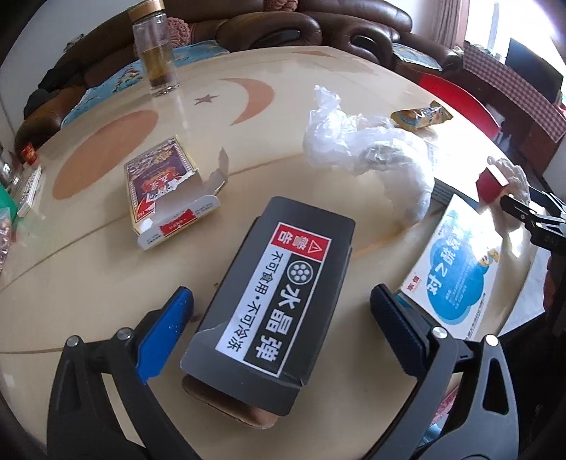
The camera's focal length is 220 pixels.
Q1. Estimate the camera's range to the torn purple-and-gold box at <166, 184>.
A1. 5.3 inches

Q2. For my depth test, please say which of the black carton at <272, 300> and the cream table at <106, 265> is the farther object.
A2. the cream table

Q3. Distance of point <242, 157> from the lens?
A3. 7.1 inches

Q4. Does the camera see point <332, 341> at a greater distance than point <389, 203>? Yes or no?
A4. no

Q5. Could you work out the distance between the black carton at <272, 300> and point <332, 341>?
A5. 1.7 inches

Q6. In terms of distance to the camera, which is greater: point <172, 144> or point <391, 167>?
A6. point <172, 144>

